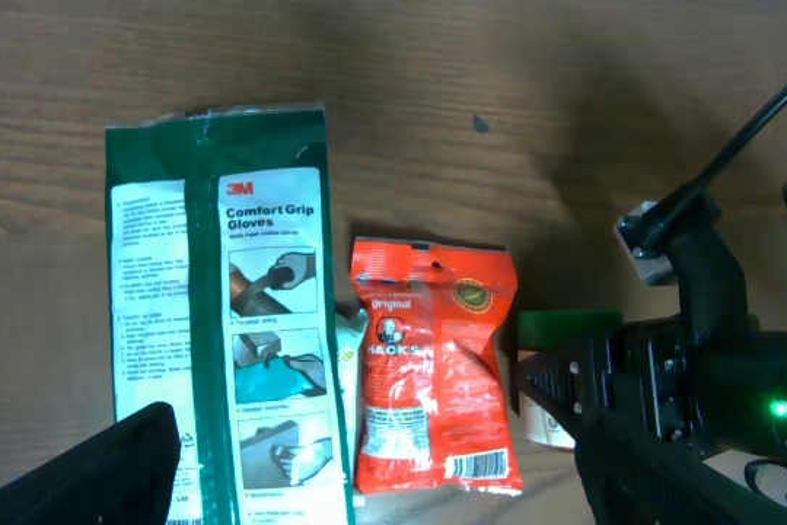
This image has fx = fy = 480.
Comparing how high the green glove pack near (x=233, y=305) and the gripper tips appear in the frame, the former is higher.
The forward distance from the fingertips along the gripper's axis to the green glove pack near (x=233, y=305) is 16.0 centimeters.
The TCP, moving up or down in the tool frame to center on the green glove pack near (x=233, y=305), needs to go 6.8 centimeters down.
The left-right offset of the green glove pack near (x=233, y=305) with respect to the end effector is 8.0 centimeters left.
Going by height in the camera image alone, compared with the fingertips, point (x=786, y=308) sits higher.
